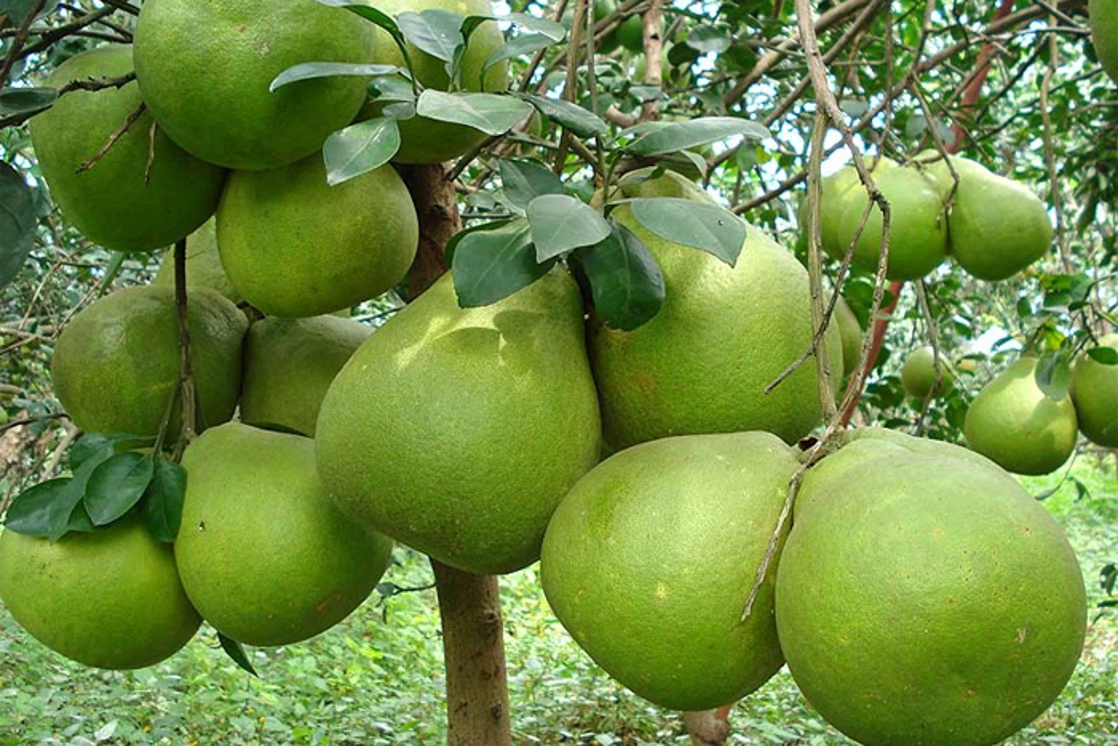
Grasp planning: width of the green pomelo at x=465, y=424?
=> 148 millimeters, roughly.
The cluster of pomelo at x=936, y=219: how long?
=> Around 252 millimeters long.
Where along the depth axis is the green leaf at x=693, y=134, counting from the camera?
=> The green leaf at x=693, y=134 sits about 1020 millimeters away.
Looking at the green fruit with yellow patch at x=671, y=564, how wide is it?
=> I'd estimate 147 millimeters.
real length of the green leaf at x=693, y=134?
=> Maybe 88 millimeters.
